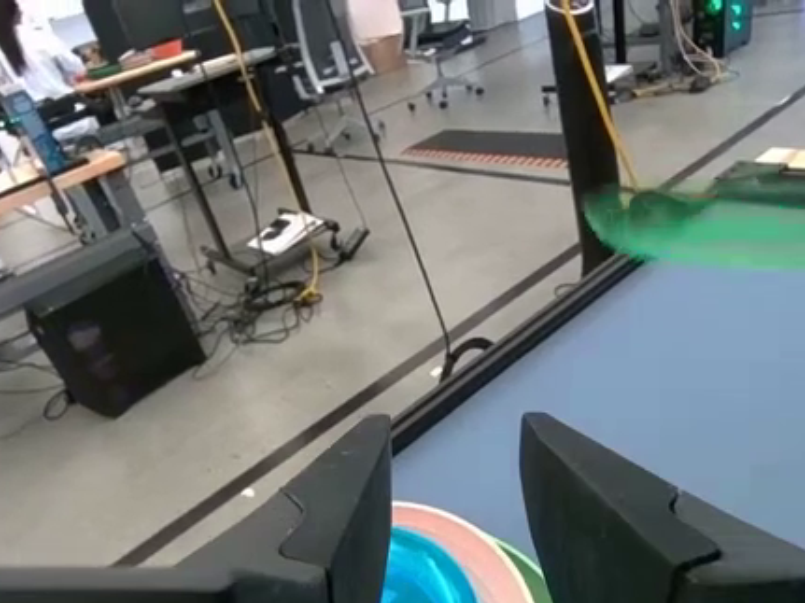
1. Forward gap along the tool axis between gripper tips and the translucent blue plate @ x=419, y=598?
a. 74mm
b. 346mm
c. 160mm
c. 160mm
